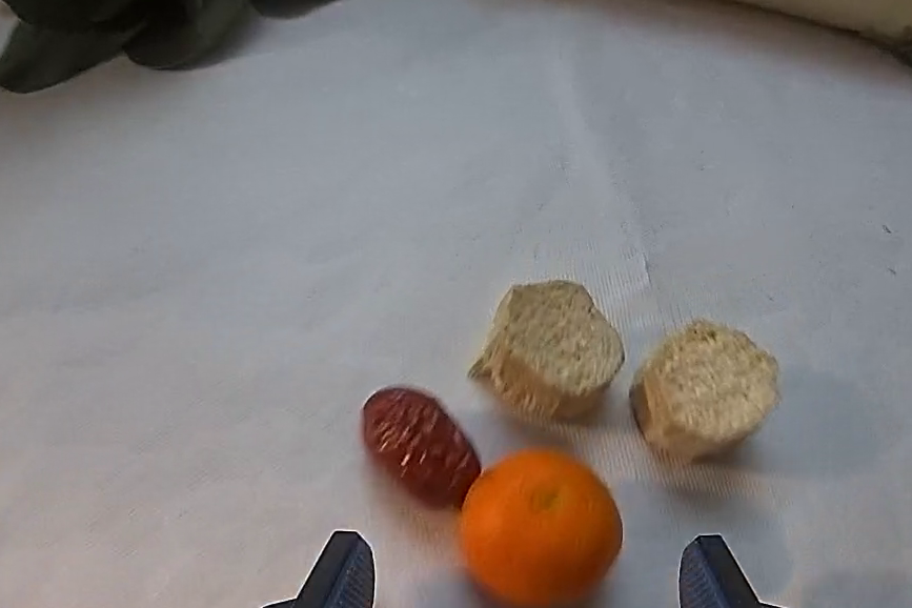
**Question:** How far away does the dark red fruit at (412, 436) sit from the point where this was shot? Round it. Use a full sentence.
**Answer:** The dark red fruit at (412, 436) lies at roughly 5 inches from the camera.

**Question:** Please report the distance between the lens and the orange at (541, 522). Round it. Use a full sentence.
**Answer:** The orange at (541, 522) lies at roughly 5 inches from the camera.

